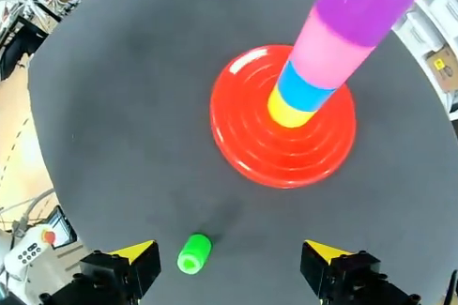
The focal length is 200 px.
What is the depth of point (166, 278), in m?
0.22
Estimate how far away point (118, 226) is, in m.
0.22
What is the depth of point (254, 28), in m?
0.22
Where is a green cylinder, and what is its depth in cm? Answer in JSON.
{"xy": [193, 254], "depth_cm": 17.1}
